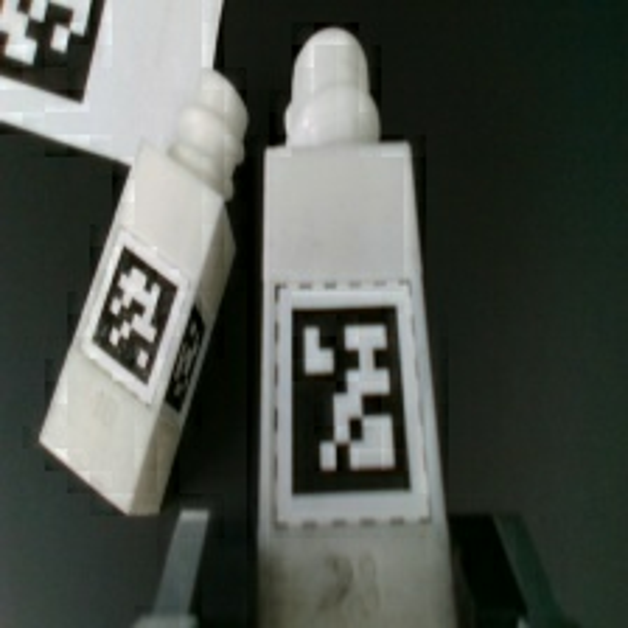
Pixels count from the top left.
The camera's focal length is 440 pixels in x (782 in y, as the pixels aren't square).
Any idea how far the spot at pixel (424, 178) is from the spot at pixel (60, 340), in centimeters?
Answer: 15.3 centimeters
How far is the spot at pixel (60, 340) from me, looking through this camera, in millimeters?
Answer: 173 millimeters
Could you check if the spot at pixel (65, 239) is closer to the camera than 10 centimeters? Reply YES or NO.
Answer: NO
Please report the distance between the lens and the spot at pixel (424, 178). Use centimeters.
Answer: 19.2 centimeters
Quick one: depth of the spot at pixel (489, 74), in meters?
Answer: 0.203 meters
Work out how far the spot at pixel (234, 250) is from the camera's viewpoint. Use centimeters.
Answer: 17.2 centimeters
